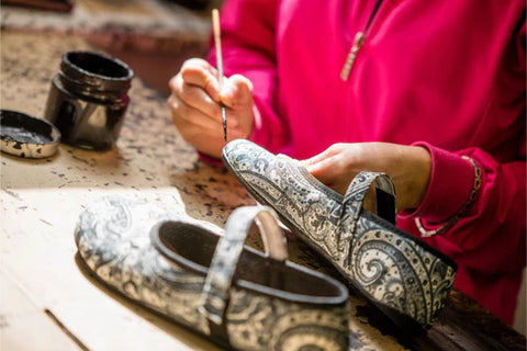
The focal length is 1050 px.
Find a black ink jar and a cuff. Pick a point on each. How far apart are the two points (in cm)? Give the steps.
Black ink jar: at (89, 99), depth ≈ 102.3 cm
Cuff: at (445, 185), depth ≈ 98.8 cm
Difference across the image ≈ 35.2 cm
Depth difference = 102.3 − 98.8 = 3.5 cm
Distance = √(difference across the image² + depth difference²) = √(35.2² + 3.5²) = 35.4 cm
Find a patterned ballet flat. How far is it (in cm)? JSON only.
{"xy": [350, 234], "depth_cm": 85.7}
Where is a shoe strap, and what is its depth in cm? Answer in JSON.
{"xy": [233, 253], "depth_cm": 76.1}
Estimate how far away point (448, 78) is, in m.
1.071
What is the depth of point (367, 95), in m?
1.108
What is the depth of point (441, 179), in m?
0.985
